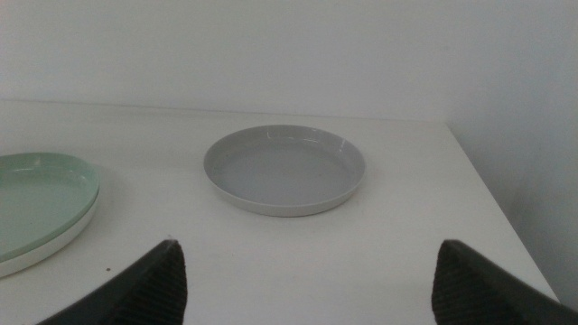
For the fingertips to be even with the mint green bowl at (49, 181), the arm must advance 304 mm.
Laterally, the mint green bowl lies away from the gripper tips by 264 mm left.
